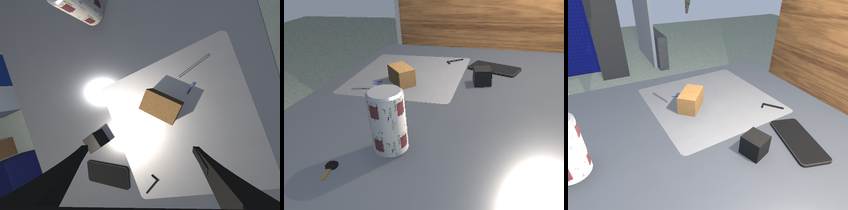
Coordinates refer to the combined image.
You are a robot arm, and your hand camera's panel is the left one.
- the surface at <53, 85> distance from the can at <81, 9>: 273 mm
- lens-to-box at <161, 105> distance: 311 mm
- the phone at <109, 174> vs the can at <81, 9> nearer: the can
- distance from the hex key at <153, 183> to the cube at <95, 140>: 197 mm
